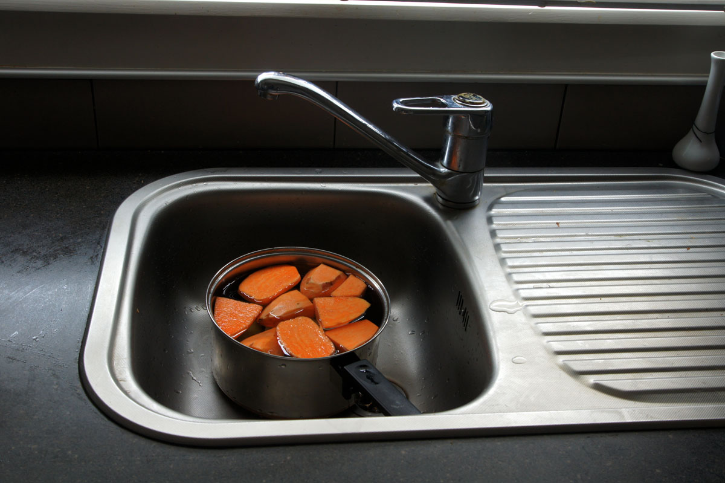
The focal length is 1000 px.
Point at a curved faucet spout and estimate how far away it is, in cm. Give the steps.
Location: (435, 174)
Opposite edges: (261, 74), (478, 193)
Size in pixels = √((478 - 261)² + (193 - 74)²) = 247 px
True size ≈ 25.8 cm
Depth = focal length × true size / size in pixels = 1000 × 25.8 / 247 = 104.5 cm
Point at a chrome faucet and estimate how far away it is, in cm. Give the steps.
Location: (457, 135)
Opposite edges: (258, 76), (485, 161)
Size in pixels = √((485 - 258)² + (161 - 76)²) = 242 px
True size ≈ 25.2 cm
Depth = focal length × true size / size in pixels = 1000 × 25.2 / 242 = 104.1 cm
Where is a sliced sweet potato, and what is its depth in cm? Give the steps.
Location: (268, 283)
Opposite edges: (239, 294), (298, 272)
Size in pixels = √((298 - 239)² + (294 - 272)²) = 63 px
True size ≈ 6.6 cm
Depth = focal length × true size / size in pixels = 1000 × 6.6 / 63 = 104.8 cm
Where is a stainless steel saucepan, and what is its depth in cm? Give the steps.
Location: (301, 374)
Opposite edges: (206, 298), (416, 413)
Size in pixels = √((416 - 206)² + (413 - 298)²) = 239 px
True size ≈ 22.3 cm
Depth = focal length × true size / size in pixels = 1000 × 22.3 / 239 = 93.3 cm
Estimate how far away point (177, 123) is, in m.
1.188
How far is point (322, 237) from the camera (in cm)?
114.8
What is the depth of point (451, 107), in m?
1.017
